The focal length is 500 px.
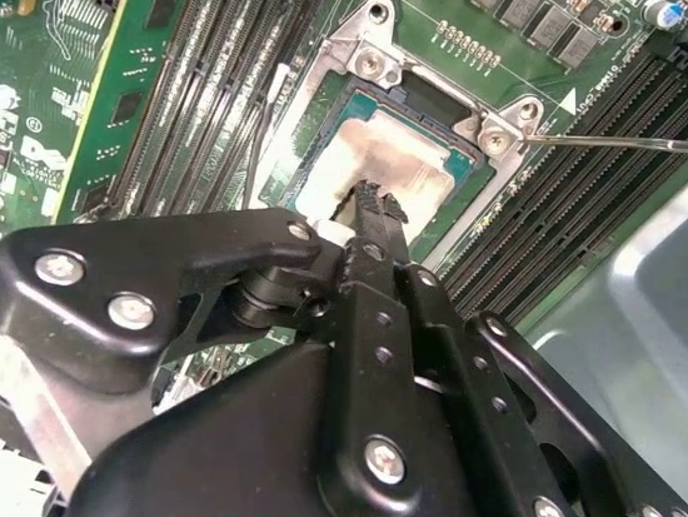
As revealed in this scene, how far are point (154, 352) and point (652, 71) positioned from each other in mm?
158

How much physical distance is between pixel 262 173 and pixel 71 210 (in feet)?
0.200

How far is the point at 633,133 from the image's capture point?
6.26 inches

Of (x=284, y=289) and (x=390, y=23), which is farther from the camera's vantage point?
(x=390, y=23)

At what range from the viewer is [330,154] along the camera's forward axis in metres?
0.159

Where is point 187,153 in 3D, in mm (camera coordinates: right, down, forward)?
(-53, -36, 166)

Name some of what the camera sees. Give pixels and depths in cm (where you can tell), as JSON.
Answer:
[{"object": "thin wire locking lever", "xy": [638, 140]}, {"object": "cpu", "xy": [398, 162], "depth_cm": 16.0}]

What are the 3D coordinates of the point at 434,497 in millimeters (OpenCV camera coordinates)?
(13, 33, 70)

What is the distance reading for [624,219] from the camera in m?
0.176

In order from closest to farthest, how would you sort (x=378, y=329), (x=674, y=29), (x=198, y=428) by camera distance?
1. (x=198, y=428)
2. (x=378, y=329)
3. (x=674, y=29)

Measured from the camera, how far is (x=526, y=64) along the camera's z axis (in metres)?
0.149

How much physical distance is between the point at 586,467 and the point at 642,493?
0.034 ft

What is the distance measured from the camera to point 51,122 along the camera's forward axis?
0.537 ft

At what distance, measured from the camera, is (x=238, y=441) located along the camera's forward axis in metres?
0.062

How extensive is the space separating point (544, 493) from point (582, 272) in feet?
0.445

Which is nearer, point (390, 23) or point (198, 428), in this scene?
point (198, 428)

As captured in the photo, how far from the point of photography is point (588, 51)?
14.2 cm

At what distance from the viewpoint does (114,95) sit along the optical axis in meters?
0.132
